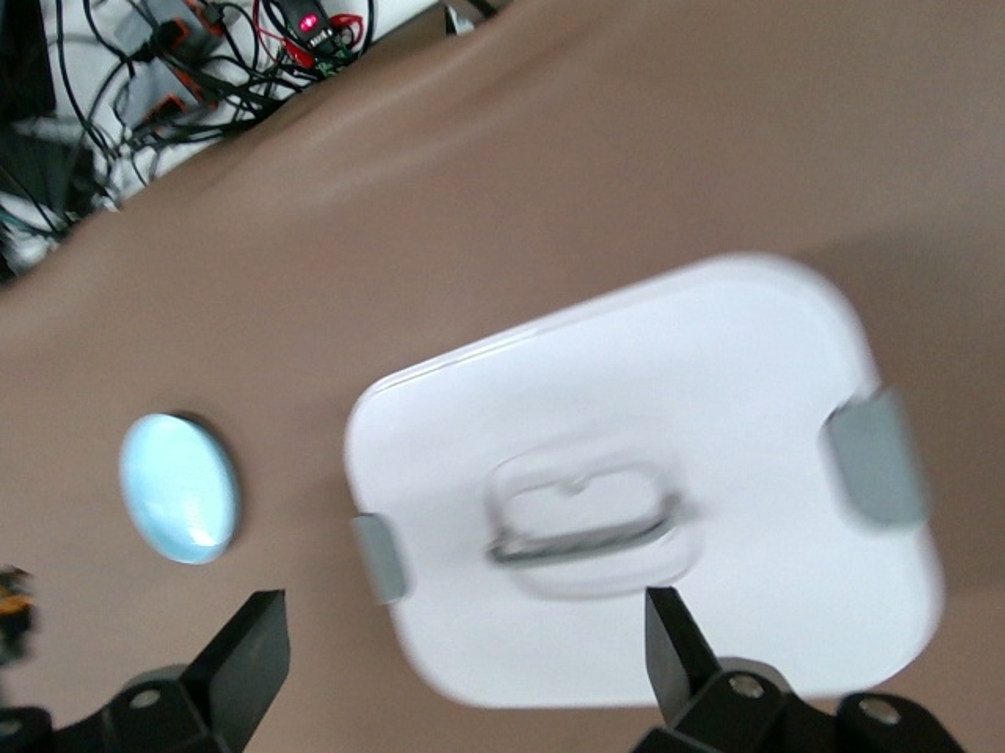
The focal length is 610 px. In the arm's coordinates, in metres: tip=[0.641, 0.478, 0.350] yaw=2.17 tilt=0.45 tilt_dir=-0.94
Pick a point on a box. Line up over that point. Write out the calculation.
Box: at (660, 392)
Spot straight below the gripper: (639, 441)
Offset right in the image ≈ 0.011 m
Offset up in the image ≈ 0.029 m
Image right, in the arm's axes = (cos(yaw), sin(yaw)) = (cos(2.17), sin(2.17)) = (-0.564, 0.826)
Image up, in the arm's axes = (-sin(yaw), cos(yaw)) = (-0.826, -0.564)
Move = offset right * image right + offset up * image up = 0.011 * (-0.564, 0.826) + 0.029 * (-0.826, -0.564) = (-0.030, -0.007) m
Target = tip + move = (0.641, 0.478) + (-0.030, -0.007) = (0.611, 0.471) m
Distance to move = sqrt((-0.030)^2 + (-0.007)^2) = 0.031 m
Lined up to begin with (within 0.02 m)? 0.031 >= 0.02, so no
